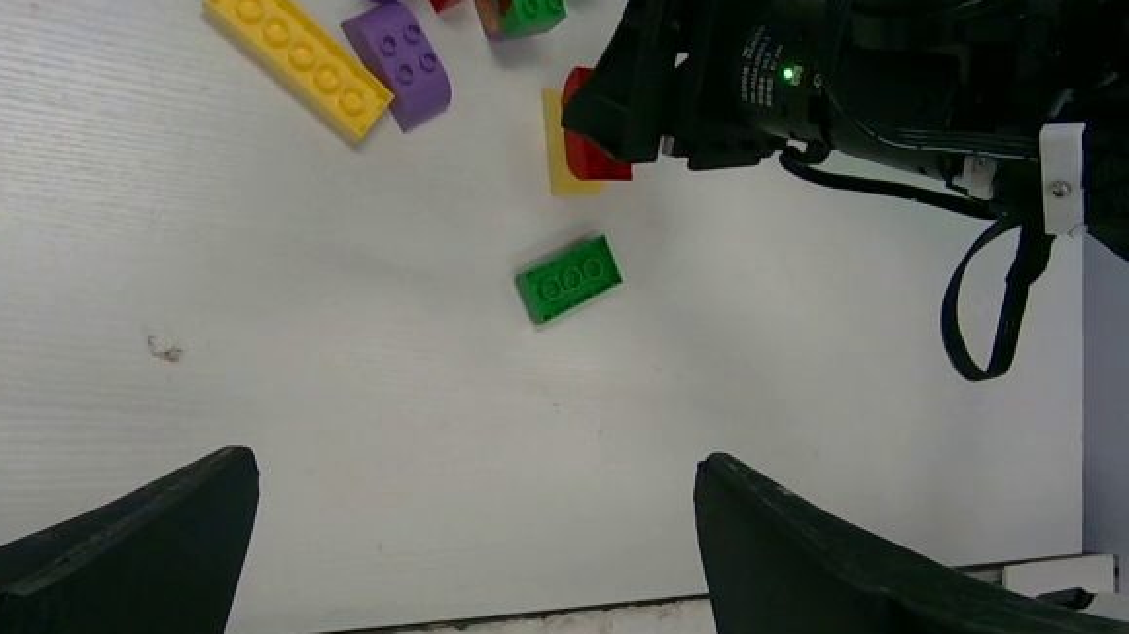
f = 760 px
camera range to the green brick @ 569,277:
44 cm
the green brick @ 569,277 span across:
3 cm
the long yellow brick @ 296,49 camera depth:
37 cm
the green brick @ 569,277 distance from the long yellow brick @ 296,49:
19 cm
